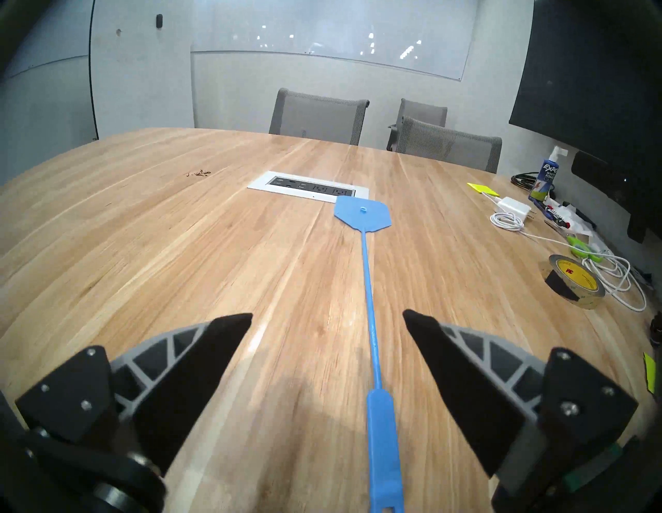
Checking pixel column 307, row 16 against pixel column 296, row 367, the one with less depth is pixel column 296, row 367.
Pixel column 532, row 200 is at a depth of 2.4 feet.
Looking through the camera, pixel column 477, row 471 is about 0.5 feet away.
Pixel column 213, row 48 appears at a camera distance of 7.6 feet.
